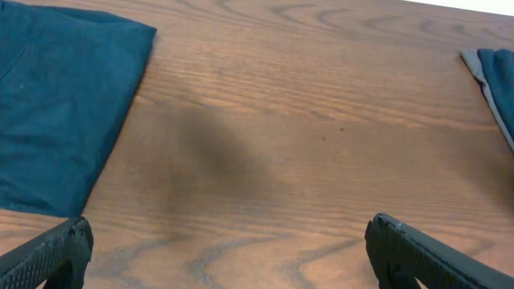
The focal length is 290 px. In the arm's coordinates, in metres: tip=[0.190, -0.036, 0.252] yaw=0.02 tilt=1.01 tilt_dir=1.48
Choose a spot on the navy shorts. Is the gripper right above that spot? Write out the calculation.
Navy shorts: at (43, 64)
Going straight down, the gripper lands at: (186, 282)
Gap right in the image ≈ -0.217 m
Gap up in the image ≈ 0.258 m
Image right, in the arm's axes = (cos(yaw), sin(yaw)) = (cos(0.02), sin(0.02)) = (1.000, 0.020)
Image up, in the arm's axes = (-sin(yaw), cos(yaw)) = (-0.020, 1.000)
Move = gap right × image right + gap up × image up = -0.217 × (1.000, 0.020) + 0.258 × (-0.020, 1.000) = (-0.222, 0.254) m
New position = tip + move = (0.190, -0.036) + (-0.222, 0.254) = (-0.032, 0.218) m
Length of the move = √((-0.222)² + 0.254²) = 0.337 m
Lined up (within 0.02 m)? 0.337 ≥ 0.02, so no
